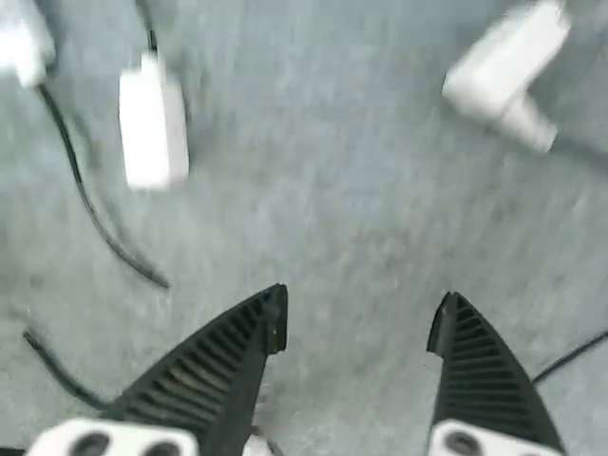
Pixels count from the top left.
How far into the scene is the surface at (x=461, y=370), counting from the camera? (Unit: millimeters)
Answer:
97 millimeters
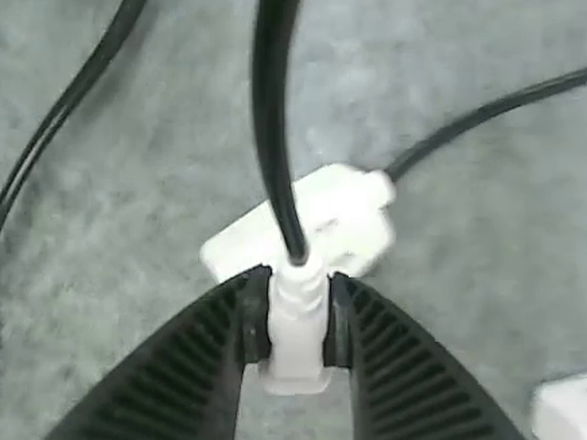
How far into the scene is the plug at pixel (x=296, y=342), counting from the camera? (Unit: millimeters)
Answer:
121 millimeters
